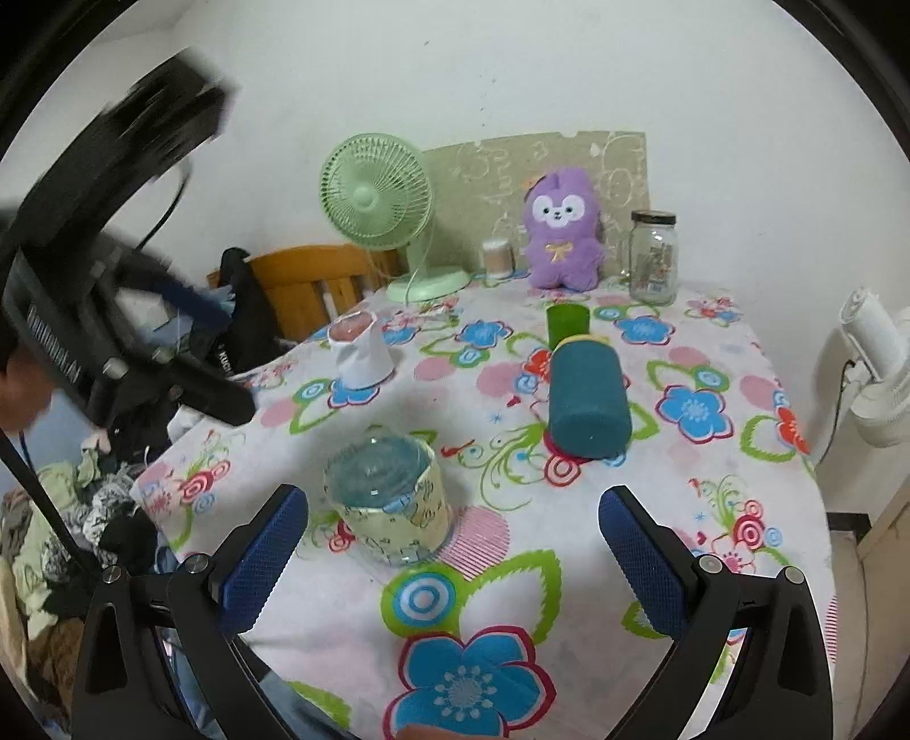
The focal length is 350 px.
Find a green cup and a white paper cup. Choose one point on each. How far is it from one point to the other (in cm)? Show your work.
Green cup: pixel (567, 322), depth ≈ 36.8 cm
White paper cup: pixel (359, 353), depth ≈ 37.5 cm
Offset across the image ≈ 23.2 cm
Depth offset = 37.5 - 36.8 = 0.7 cm
Total distance = √(offset across the image² + depth offset²) = √(23.2² + 0.7²) = 23.2 cm
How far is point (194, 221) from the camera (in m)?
1.070
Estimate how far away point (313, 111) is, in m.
0.631
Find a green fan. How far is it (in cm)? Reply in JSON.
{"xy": [379, 200], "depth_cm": 50.0}
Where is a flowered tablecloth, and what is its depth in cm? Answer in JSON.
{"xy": [569, 570], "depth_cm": 18.4}
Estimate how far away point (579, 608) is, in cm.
16.1
